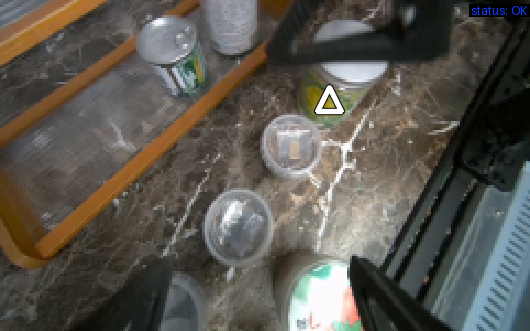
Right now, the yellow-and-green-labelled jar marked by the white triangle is 7.6 inches from the gripper tips.
